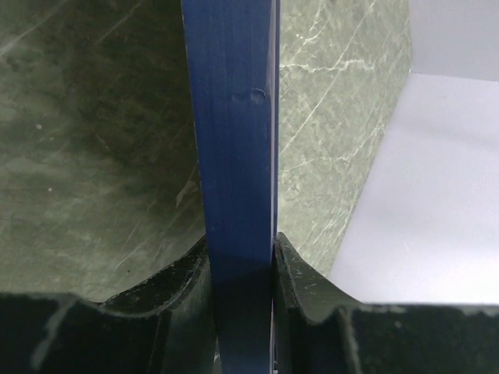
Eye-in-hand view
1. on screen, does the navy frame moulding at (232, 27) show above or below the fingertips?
above
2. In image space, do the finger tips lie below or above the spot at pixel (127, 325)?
above
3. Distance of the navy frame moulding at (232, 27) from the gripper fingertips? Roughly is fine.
9 centimetres
